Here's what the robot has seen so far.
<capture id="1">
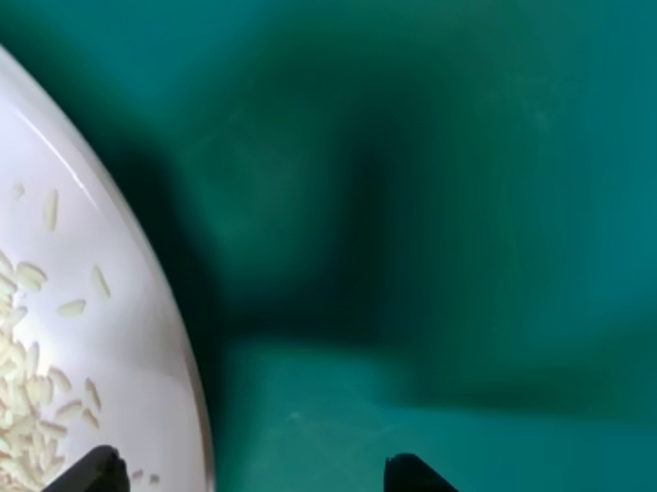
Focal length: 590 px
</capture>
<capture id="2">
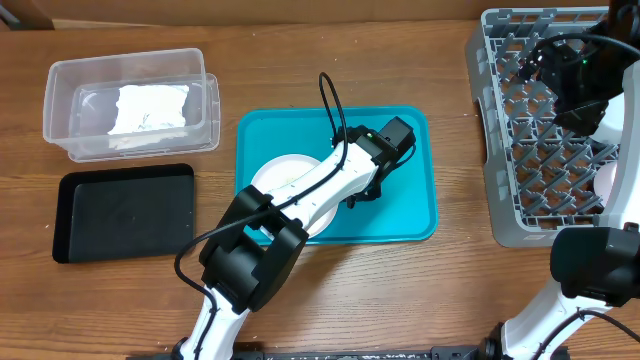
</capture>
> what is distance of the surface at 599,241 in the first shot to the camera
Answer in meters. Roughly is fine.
Approximately 0.10 meters.
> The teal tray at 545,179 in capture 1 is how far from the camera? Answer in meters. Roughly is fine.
Approximately 0.10 meters.
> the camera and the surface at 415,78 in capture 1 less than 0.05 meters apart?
No.
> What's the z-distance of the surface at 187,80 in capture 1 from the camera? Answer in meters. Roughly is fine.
Approximately 0.10 meters.
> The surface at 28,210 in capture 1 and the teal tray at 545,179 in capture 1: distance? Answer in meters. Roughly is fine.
Approximately 0.09 meters.
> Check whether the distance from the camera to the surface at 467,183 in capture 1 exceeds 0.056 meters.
Yes.
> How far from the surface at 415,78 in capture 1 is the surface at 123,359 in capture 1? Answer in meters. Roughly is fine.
Approximately 0.07 meters.
